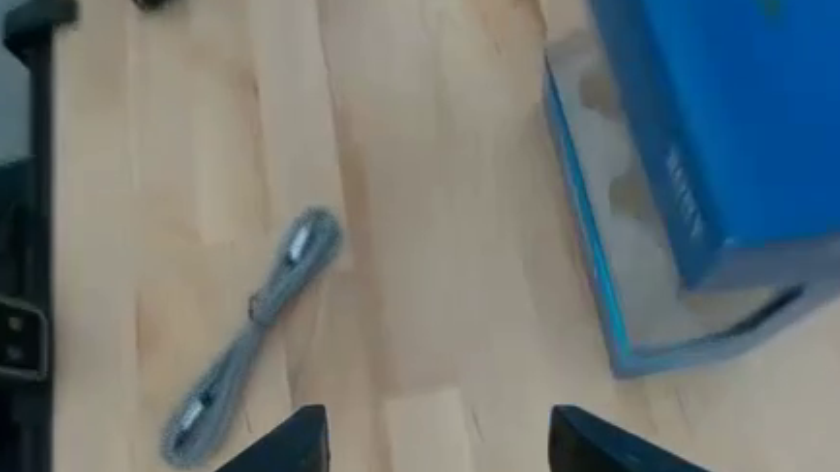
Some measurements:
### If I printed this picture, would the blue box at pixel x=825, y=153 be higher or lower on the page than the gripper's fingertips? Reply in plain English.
The blue box at pixel x=825, y=153 is higher in the picture.

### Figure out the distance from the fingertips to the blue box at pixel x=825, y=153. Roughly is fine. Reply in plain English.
Approximately 4 in.

